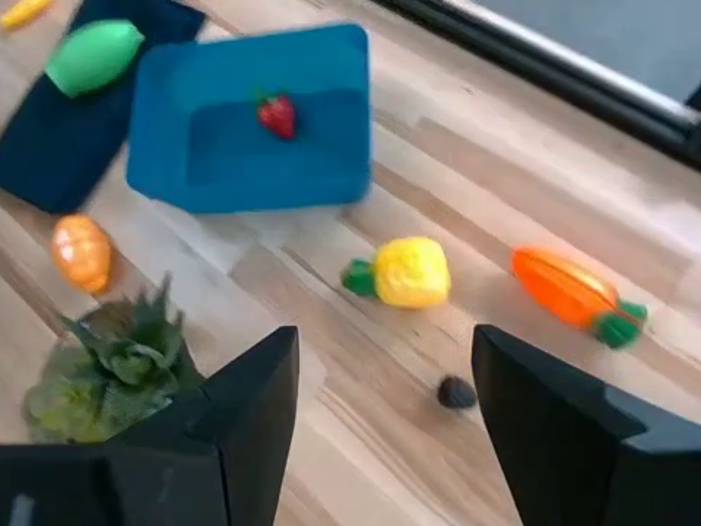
Tell me the distance between pixel <2, 117> and pixel <82, 342>. Use cm. Round it.
approximately 32 cm
Less than 10 cm between the lens and pixel <544, 363>? True or false?
true
Would you say pixel <414, 196> is behind pixel <633, 320>, depth-wise, from the camera's view? True or false?
true
What depth would a depth sensor at the camera report for pixel <641, 344>? Use cm. Round it.
approximately 32 cm
How far does the camera sit from pixel <2, 117>? Use cm. Round it.
approximately 47 cm
need distance pixel <544, 363> to pixel <633, 320>
Use cm. Round it.
approximately 26 cm
what depth is pixel <82, 342> at
Use cm. Round it.
approximately 30 cm
In this photo, does pixel <697, 82> lie less than 200 cm from the point the shot was taken from? True or false?
true
